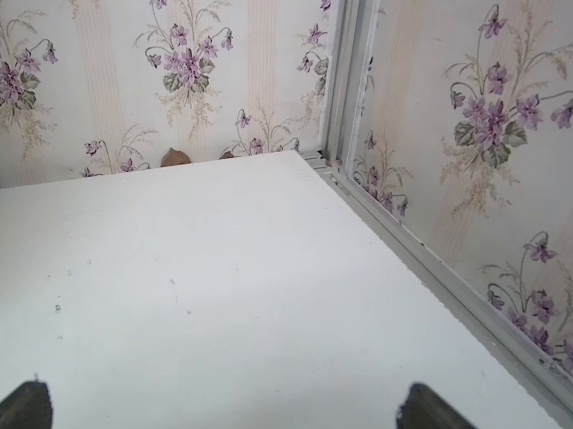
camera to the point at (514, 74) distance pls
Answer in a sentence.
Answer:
The camera is 34.7 centimetres from the point at (514, 74).
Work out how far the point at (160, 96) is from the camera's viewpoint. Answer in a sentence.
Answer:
Its depth is about 45.3 centimetres.
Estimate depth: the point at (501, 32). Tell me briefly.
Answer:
Somewhere near 35.0 centimetres.
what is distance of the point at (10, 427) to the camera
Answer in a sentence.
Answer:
That's 7.1 centimetres.
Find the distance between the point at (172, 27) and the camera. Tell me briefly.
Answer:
41.9 centimetres, roughly.
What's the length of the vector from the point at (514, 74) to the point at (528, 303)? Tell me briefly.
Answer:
Looks like 18.5 centimetres.
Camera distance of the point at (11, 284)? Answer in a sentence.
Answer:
It's 27.4 centimetres away.
